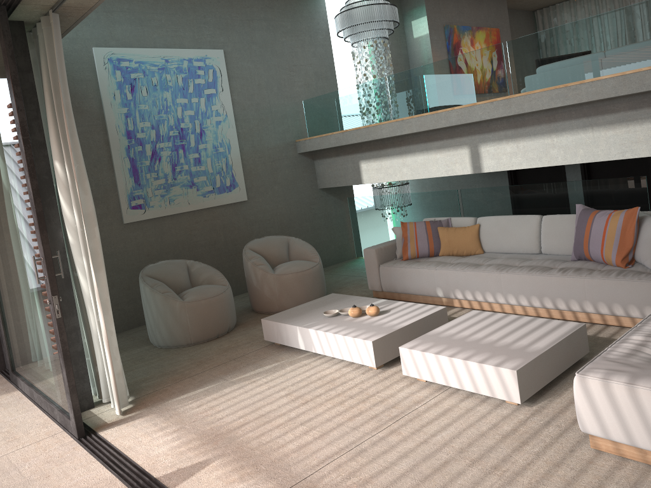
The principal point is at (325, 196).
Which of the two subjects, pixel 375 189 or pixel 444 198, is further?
pixel 375 189

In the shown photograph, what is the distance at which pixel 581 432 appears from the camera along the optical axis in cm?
294

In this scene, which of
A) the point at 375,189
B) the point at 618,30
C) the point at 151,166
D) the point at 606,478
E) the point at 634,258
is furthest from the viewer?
the point at 375,189

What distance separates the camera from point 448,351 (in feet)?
12.1

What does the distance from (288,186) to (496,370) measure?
206 inches

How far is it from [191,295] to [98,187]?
1.83 metres

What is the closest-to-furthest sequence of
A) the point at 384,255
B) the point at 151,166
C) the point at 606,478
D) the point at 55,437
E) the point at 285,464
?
the point at 606,478, the point at 285,464, the point at 55,437, the point at 384,255, the point at 151,166

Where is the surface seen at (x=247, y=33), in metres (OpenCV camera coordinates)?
(-1.09, -2.27, 7.84)

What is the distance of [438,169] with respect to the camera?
6.79 meters

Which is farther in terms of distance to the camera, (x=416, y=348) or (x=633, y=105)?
(x=633, y=105)

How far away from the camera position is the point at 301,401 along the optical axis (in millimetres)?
3852

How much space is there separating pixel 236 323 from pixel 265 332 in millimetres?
1041

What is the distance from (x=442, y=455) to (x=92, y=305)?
279 centimetres

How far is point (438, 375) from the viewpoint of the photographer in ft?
12.0

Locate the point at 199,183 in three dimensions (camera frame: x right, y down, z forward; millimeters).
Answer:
(-1612, -166, 7211)

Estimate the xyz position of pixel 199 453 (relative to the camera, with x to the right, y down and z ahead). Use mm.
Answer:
(-749, 1524, 3337)

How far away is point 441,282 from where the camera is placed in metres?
5.47

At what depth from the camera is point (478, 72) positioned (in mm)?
6092

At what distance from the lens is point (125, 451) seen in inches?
138

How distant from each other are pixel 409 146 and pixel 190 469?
4.83 metres

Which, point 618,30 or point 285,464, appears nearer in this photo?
point 285,464

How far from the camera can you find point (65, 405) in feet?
13.0

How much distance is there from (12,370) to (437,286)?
4.09m
